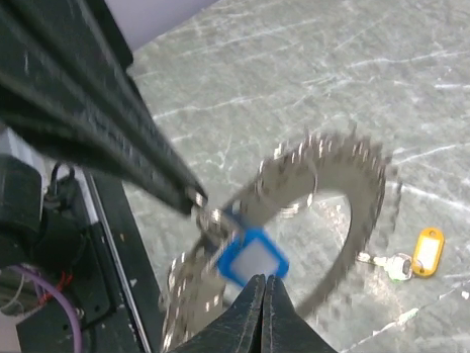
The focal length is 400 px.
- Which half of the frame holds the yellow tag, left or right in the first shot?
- right
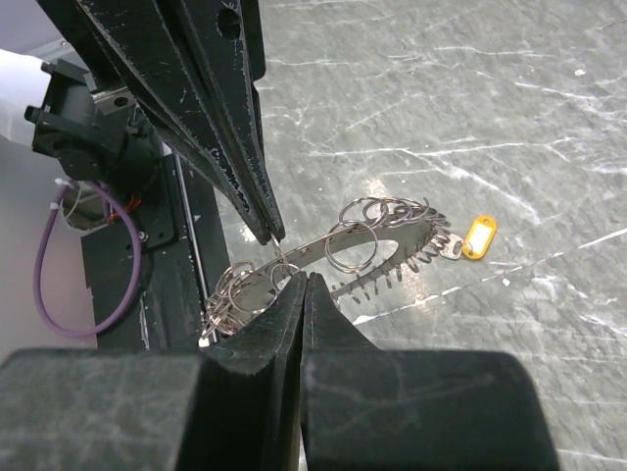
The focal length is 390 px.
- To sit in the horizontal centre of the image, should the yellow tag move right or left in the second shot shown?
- left
